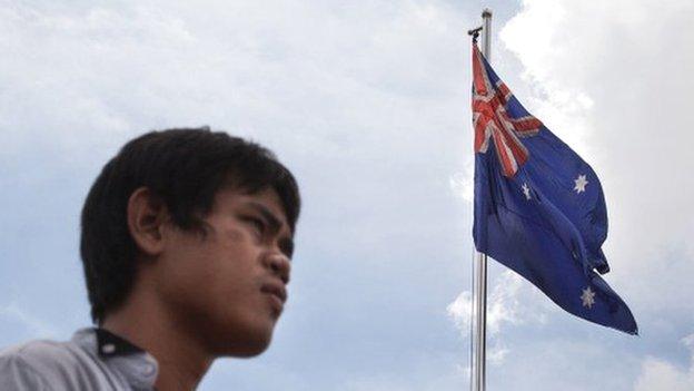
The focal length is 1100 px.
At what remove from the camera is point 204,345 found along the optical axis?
2.62 metres

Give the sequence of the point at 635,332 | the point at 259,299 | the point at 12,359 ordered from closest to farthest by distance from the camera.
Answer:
the point at 12,359, the point at 259,299, the point at 635,332

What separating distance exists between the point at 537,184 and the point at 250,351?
871cm

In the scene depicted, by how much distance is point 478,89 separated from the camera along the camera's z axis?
1201 cm

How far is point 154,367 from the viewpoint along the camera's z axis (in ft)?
7.89

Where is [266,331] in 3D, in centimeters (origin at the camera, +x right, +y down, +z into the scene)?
(-19, 33, 265)

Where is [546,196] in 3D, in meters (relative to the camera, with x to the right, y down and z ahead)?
(2.00, 0.01, 11.08)

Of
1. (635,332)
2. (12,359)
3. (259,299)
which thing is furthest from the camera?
(635,332)

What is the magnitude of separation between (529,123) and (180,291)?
923 cm

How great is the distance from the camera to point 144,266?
8.75ft

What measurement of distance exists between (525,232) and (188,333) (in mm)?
8297

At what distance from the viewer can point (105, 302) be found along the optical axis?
8.86ft

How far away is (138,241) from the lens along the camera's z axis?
8.83 ft

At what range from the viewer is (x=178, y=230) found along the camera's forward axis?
269 cm

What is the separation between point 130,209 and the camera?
108 inches

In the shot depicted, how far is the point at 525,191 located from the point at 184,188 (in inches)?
332

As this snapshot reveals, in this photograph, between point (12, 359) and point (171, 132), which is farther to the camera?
point (171, 132)

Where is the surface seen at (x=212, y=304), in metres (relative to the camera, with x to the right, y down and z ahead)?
(-0.31, 0.26, 2.59)

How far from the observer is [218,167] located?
2875 millimetres

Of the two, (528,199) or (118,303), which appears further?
(528,199)

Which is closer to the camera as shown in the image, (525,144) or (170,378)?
(170,378)

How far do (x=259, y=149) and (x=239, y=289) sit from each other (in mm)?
533

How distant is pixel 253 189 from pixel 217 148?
0.16m
